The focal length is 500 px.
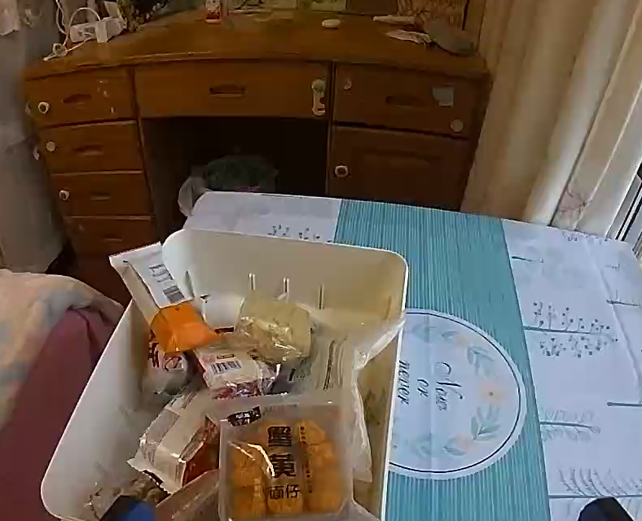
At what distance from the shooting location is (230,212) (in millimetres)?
690

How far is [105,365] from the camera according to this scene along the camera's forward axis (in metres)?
0.388

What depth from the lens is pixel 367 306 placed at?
53.5cm

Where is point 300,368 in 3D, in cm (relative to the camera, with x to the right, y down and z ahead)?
(-1.8, 9.2, 42.2)

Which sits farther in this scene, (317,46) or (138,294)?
(317,46)

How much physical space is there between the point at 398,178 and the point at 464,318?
756 millimetres

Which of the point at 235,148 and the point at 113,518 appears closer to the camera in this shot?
the point at 113,518

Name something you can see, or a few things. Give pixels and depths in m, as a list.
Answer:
- white plastic bin (395, 329): 0.402 m
- wooden desk (249, 92): 1.150 m
- orange packet (178, 323): 0.408 m

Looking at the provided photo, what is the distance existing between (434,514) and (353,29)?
1.203 meters

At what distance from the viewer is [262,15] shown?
1.352 metres

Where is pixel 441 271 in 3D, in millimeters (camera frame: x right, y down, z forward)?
(148, 11, 607)

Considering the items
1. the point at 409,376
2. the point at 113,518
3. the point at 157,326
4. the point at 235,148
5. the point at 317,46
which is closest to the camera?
the point at 113,518

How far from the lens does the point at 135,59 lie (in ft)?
3.639

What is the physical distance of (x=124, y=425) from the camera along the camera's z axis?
1.362 ft

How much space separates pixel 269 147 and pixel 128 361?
1.307 m

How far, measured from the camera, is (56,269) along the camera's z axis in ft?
5.100

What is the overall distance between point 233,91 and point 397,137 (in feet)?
1.329

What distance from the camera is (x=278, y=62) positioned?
1.096 m
